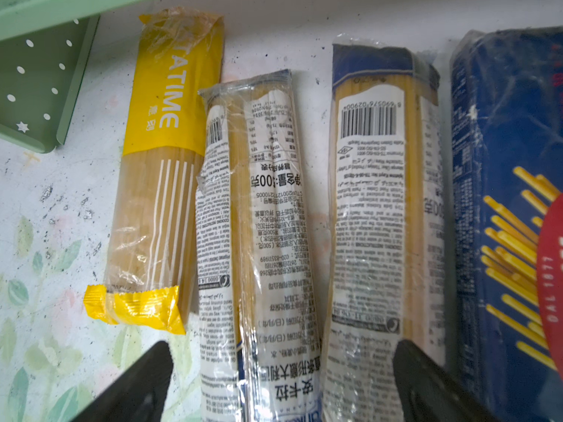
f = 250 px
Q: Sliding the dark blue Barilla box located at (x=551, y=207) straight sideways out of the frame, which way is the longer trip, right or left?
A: left
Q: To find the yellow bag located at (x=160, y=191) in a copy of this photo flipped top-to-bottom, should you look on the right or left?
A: left
